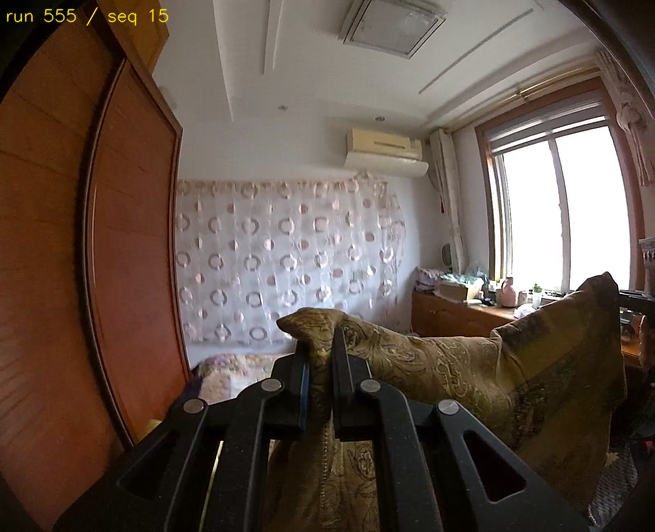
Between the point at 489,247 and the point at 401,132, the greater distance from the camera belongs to the point at 401,132.
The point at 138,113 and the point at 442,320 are 7.8 ft apart.
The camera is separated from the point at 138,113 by 1.9 ft.
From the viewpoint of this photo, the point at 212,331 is 6.5 ft away.
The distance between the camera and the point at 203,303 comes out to 6.4 ft.
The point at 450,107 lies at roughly 5.3 ft from the camera.
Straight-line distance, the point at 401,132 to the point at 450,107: 2.2 ft.
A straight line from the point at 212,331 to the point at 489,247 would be 8.2 ft long.
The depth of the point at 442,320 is 6.4 ft.
